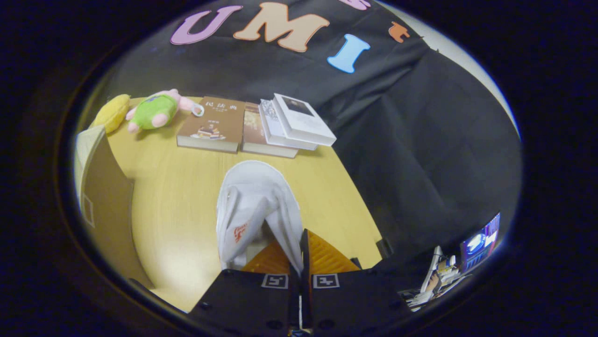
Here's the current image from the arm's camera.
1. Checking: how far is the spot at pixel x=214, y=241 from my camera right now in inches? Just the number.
8.9
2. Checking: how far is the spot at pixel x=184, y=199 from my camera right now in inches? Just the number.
9.6
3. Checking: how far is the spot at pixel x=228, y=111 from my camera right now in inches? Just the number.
17.2
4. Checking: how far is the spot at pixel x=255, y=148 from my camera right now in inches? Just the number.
16.0
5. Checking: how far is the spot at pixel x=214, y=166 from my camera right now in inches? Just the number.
13.0
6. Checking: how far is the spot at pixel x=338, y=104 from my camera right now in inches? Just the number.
32.2
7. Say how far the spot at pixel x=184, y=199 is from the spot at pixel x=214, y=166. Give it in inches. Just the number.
4.8
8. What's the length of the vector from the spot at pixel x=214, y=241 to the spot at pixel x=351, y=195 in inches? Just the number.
16.9
